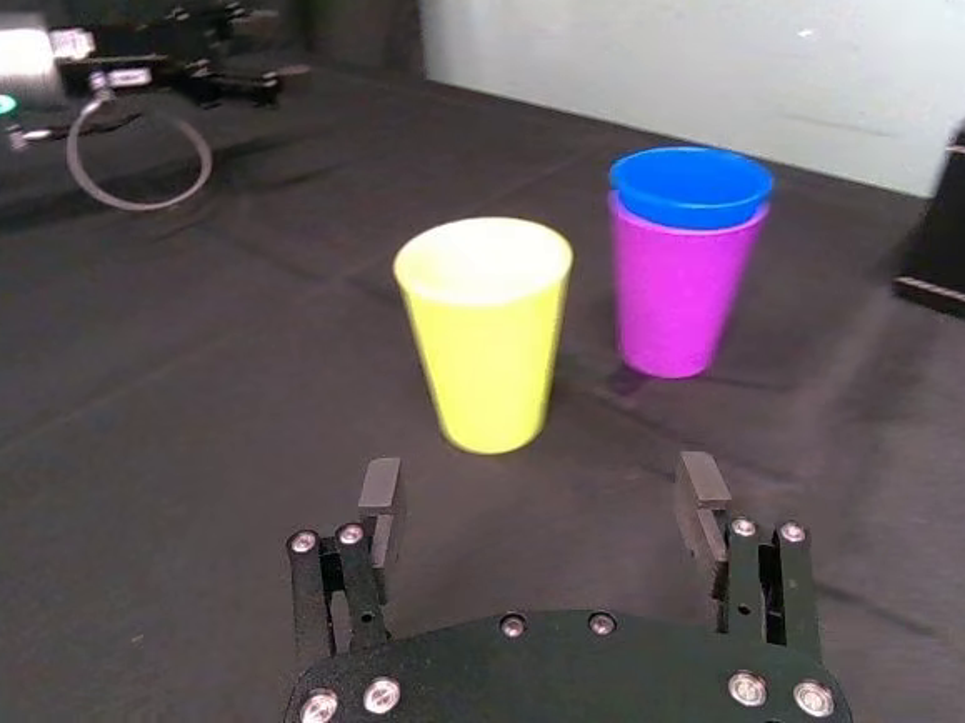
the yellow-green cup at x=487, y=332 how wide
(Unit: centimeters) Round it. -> 6 cm
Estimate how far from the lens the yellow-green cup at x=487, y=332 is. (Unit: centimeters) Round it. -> Somewhere near 23 cm.
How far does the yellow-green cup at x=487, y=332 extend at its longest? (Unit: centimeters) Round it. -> I'd guess 10 cm.
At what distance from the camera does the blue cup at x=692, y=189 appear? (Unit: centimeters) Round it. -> I'd estimate 30 cm.
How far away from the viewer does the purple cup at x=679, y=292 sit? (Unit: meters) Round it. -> Looks like 0.27 m.
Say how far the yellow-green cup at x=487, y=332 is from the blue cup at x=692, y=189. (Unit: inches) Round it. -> My estimate is 5 in.
